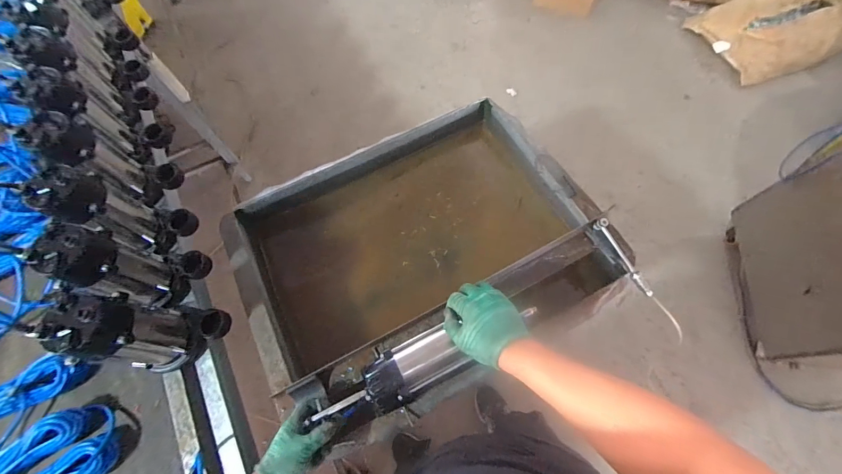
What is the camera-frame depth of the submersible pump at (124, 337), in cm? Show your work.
Edge pixels: (17, 325), (207, 348)
Actual span across the view ~ 32.9 cm
Span in pixels = sqrt((207 - 17)**2 + (348 - 325)**2) = 191 px
Focal length ~ 360 px
Distance = focal length * actual span / span in pixels = 360 * 32.9 / 191 = 62.0 cm
